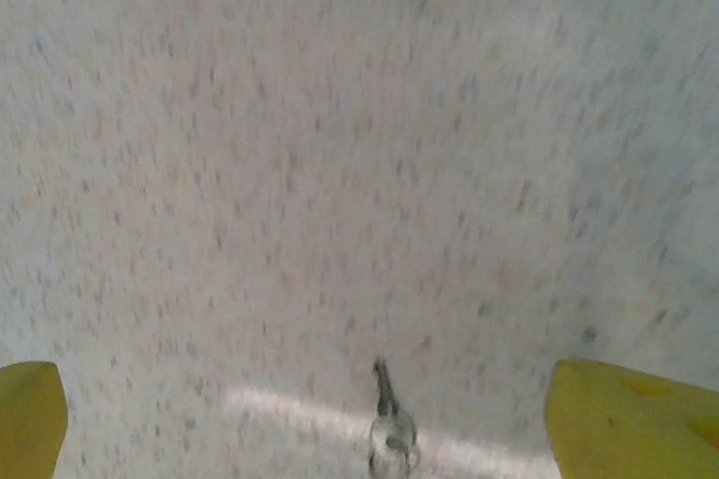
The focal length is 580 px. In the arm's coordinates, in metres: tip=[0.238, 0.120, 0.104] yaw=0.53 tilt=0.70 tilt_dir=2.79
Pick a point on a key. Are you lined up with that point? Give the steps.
Key: at (388, 432)
Where the gripper would land if it went straight down: (451, 301)
Error right in the picture ~ -0.022 m
Error up in the picture ~ -0.044 m
Picture right, in the arm's axes = (cos(yaw), sin(yaw)) = (cos(0.53), sin(0.53)) = (0.863, 0.506)
Picture up, in the arm's axes = (-sin(yaw), cos(yaw)) = (-0.506, 0.863)
Move = error right * picture right + error up * picture up = -0.022 * (0.863, 0.506) + (-0.044) * (-0.506, 0.863) = (0.003, -0.049) m
New position = tip + move = (0.238, 0.120) + (0.003, -0.049) = (0.241, 0.071) m
Distance to move = sqrt(0.003**2 + (-0.049)**2) = 0.049 m
Lined up (within 0.02 m)? 0.049 >= 0.02, so no
